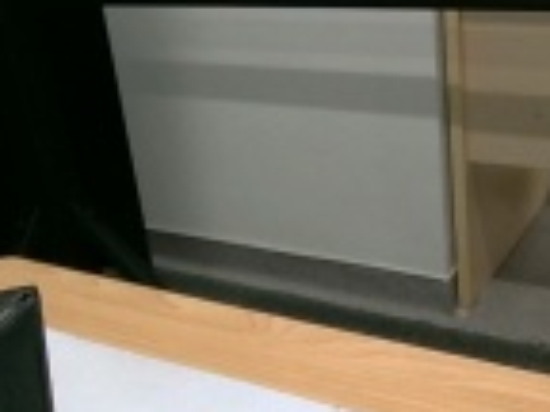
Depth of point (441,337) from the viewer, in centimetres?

158 centimetres

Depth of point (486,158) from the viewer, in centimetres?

152 centimetres

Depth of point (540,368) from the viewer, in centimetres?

144 centimetres

